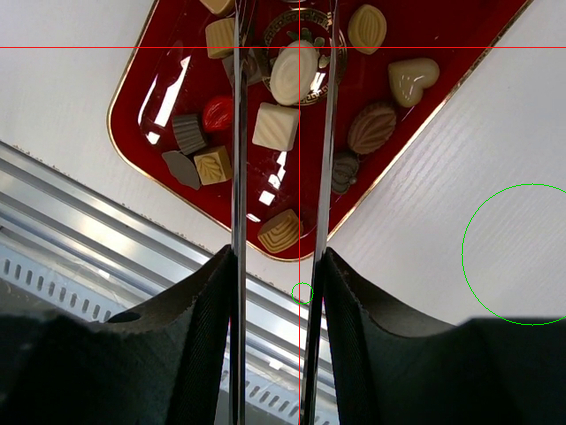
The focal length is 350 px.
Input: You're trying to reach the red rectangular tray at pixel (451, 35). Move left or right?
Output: Right
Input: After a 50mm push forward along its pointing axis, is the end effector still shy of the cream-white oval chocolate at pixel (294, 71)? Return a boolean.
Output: True
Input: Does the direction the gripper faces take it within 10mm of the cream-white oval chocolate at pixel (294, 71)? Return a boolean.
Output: False
